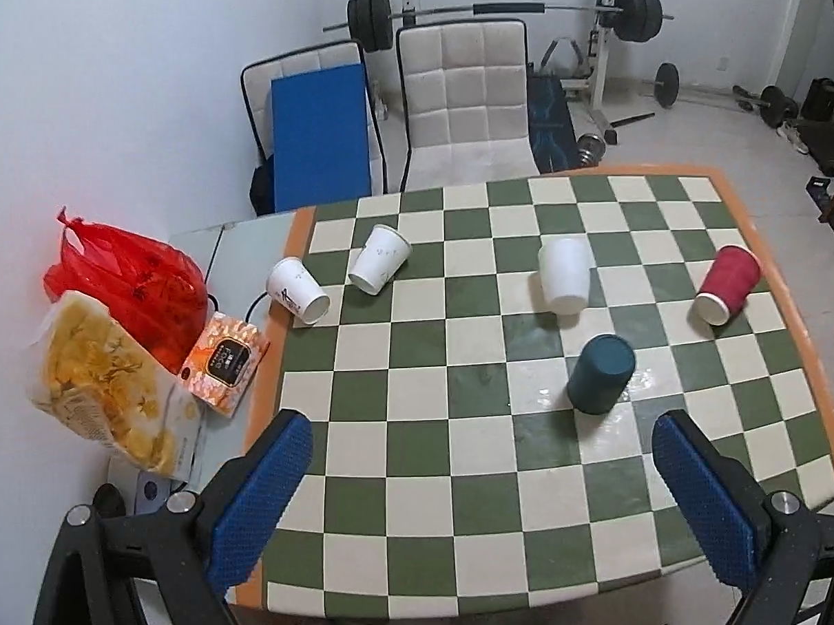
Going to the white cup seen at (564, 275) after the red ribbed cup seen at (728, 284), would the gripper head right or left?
left
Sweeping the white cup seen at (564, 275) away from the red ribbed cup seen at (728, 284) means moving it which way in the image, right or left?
left
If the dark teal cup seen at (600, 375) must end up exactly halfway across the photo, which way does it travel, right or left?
left
